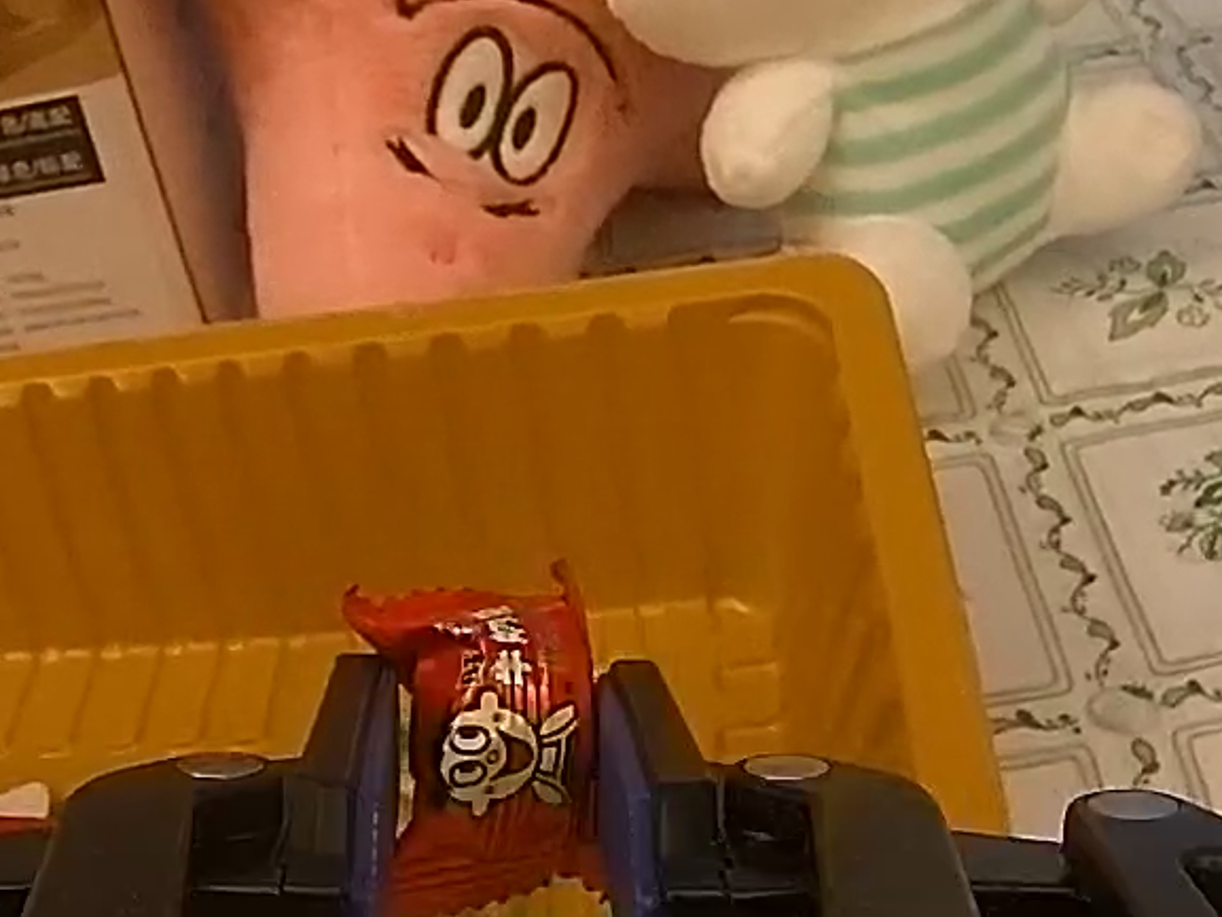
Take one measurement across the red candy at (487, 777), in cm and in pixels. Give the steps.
Actual size: about 2.9 cm
Edge pixels: (461, 589), (504, 899)
Size in pixels = sqrt((504 - 461)^2 + (899 - 589)^2) = 313 px
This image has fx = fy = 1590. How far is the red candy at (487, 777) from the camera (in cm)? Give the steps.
Distance = focal length * actual size / size in pixels = 1590 * 2.9 / 313 = 14.7 cm
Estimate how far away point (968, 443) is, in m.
0.351
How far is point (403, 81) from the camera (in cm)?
38.2
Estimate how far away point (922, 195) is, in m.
0.357
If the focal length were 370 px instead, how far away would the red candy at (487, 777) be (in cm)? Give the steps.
Distance = focal length * actual size / size in pixels = 370 * 2.9 / 313 = 3.4 cm
